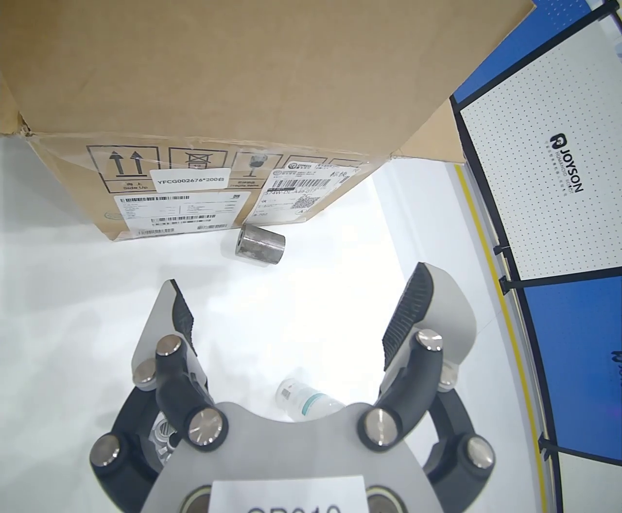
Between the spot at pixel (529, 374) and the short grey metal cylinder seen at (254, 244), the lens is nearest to the short grey metal cylinder seen at (254, 244).
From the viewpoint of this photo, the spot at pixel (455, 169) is 6 ft away.
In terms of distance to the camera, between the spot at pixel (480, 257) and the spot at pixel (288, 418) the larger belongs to the spot at pixel (480, 257).
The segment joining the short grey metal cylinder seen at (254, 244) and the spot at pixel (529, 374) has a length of 8 ft.
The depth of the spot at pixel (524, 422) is 5 ft.
